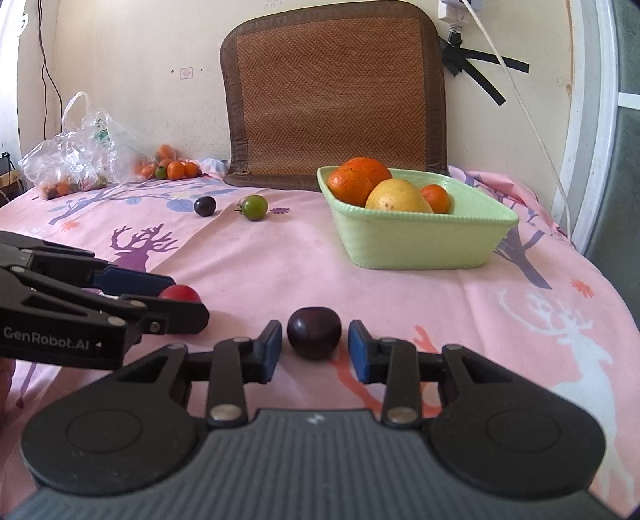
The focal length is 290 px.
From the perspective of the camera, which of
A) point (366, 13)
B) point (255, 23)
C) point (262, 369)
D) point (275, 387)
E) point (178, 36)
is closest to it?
point (262, 369)

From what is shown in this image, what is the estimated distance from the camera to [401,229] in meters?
0.205

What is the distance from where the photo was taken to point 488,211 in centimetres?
26.2

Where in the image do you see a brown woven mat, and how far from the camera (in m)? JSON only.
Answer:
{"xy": [336, 96], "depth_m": 0.447}

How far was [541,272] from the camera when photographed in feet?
0.771

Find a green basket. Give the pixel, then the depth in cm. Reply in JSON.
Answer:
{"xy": [419, 244], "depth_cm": 21.5}

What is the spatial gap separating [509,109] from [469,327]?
0.446 meters

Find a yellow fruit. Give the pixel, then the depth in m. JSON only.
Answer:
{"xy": [397, 197], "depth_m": 0.220}

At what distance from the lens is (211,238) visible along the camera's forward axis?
0.272 m

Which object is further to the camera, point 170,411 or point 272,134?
point 272,134

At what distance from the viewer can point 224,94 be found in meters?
0.502

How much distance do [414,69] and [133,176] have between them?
21.60 inches

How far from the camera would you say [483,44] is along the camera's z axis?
35.0 centimetres

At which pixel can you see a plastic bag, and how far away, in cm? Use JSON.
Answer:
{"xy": [72, 156], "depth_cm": 45.6}

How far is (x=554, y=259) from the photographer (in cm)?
25.8

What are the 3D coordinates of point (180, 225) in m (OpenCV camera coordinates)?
(-0.148, -0.034, 0.307)

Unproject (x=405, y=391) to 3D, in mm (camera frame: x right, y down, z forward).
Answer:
(23, 33, 66)

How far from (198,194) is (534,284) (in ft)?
1.418

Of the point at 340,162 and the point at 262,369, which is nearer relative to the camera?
the point at 262,369

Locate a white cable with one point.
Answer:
[531,120]

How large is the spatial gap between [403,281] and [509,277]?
0.348ft

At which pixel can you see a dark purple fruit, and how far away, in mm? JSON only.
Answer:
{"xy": [314, 331], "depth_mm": 148}

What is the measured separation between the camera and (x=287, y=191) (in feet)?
1.389
